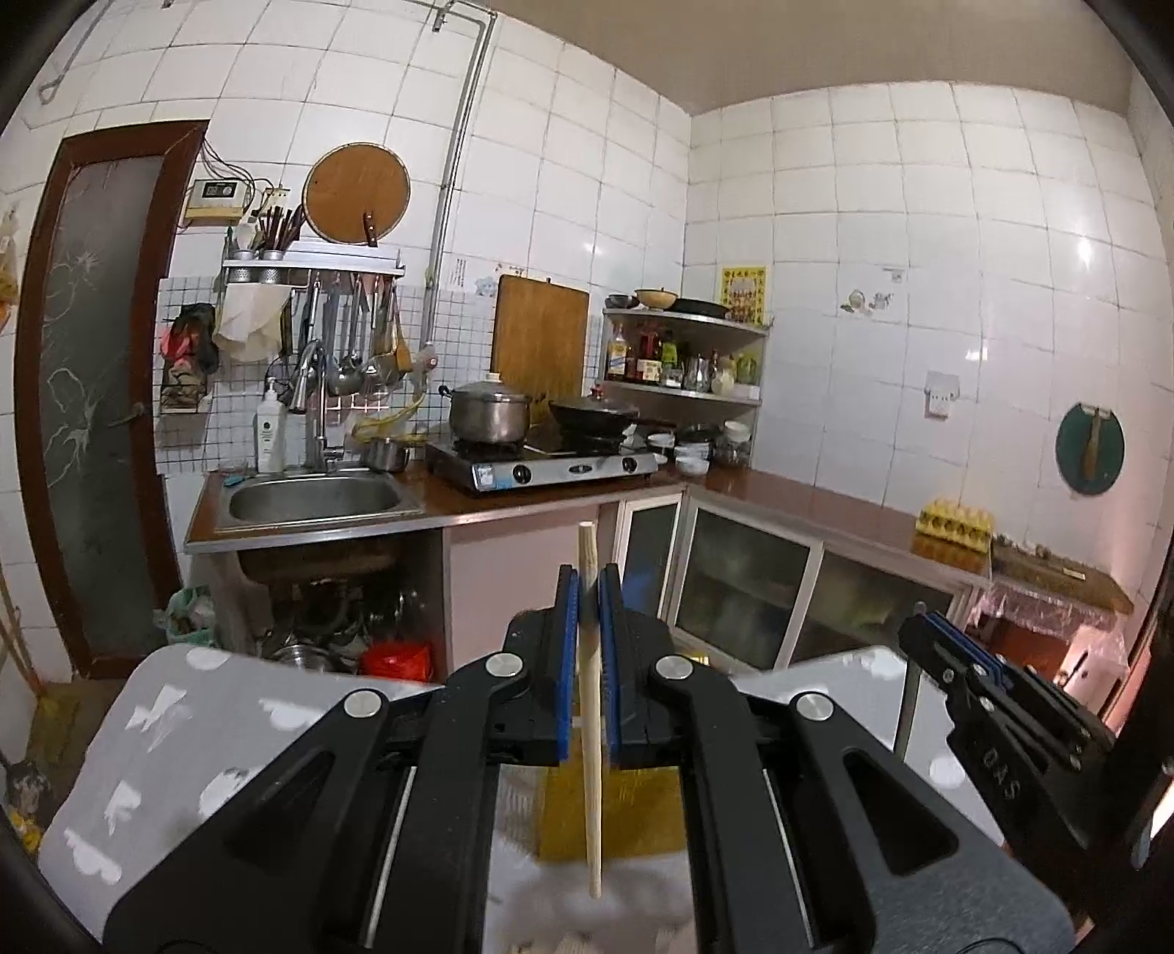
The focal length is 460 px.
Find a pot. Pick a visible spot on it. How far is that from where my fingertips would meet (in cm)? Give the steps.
Where the fingertips would meet: at (586, 585), depth ≈ 13.1 cm
Pot: at (486, 412), depth ≈ 126.4 cm
Ahead = object depth - fingertip depth = 126.4 - 13.1 = 113.3 cm
Right of the fingertips ≈ -28.5 cm
Down from the fingertips ≈ -19.3 cm
Total distance = √(ahead² + right² + down²) = √(113.3² + (-28.5)² + (-19.3)²) = 118.4 cm
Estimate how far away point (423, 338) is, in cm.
143.1
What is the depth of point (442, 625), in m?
1.120
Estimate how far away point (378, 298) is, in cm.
127.2
